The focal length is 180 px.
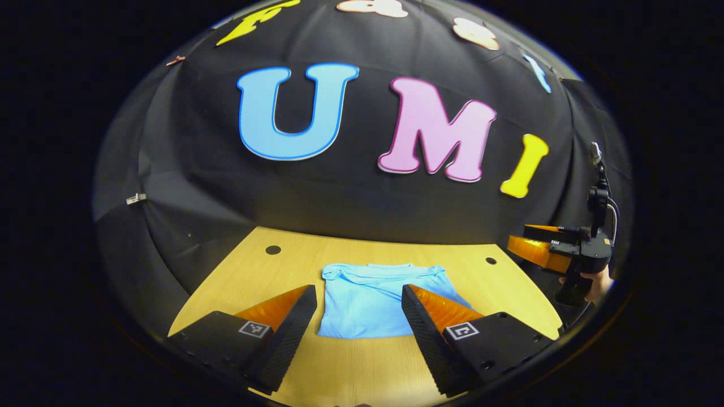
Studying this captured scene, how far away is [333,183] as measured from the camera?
0.505 m

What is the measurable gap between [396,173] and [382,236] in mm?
272

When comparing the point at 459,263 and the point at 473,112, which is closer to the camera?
the point at 473,112

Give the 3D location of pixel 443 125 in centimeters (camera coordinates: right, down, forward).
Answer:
(21.6, -24.5, 40.1)

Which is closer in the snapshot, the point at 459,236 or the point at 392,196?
the point at 392,196

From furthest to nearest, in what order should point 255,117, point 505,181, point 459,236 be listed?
point 459,236 > point 505,181 > point 255,117

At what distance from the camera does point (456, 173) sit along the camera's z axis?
0.478 meters

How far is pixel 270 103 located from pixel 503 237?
1.055 m

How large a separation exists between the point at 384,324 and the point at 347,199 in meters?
0.402

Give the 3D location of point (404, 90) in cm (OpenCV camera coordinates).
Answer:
(10.8, -33.2, 35.7)

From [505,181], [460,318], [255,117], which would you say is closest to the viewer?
[460,318]

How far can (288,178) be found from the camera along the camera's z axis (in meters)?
0.488

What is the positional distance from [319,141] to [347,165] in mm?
103

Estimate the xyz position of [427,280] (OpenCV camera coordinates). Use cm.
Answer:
(20.2, 25.5, 48.5)

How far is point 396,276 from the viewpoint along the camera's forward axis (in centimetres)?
49.5

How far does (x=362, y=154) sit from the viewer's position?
1.482 feet

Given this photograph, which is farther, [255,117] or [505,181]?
[505,181]

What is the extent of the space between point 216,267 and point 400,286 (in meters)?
0.568

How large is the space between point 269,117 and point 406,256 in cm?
65.9

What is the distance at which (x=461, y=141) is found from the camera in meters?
0.422

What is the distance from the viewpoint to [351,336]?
0.282m

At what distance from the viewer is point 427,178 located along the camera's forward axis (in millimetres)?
494

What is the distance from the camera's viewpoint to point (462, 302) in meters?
0.383
